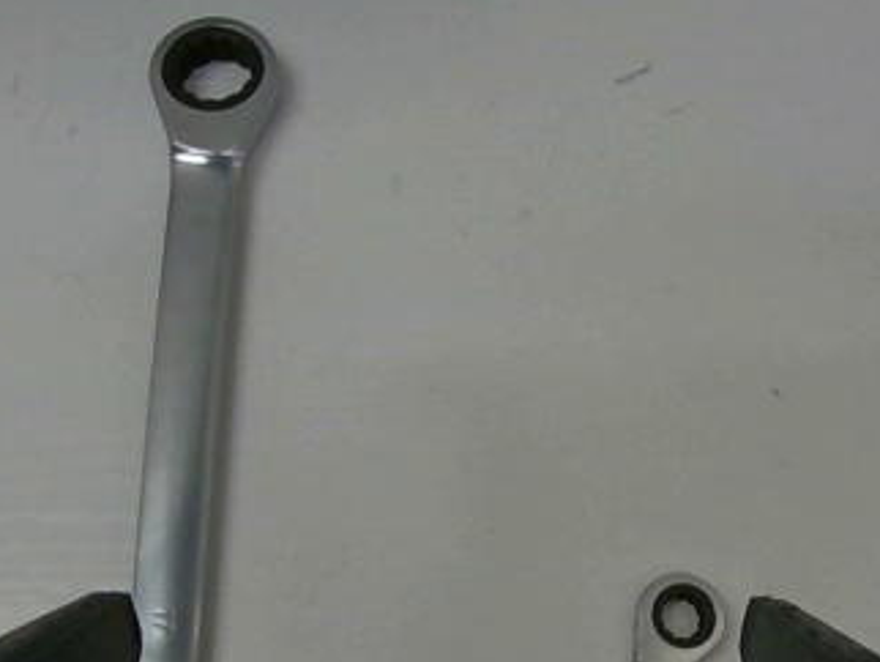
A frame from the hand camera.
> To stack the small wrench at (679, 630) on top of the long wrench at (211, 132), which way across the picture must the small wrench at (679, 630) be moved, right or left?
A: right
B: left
B
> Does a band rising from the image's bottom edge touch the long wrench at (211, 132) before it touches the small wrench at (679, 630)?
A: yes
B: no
B
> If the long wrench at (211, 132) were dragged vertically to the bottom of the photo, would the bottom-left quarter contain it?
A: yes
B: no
A
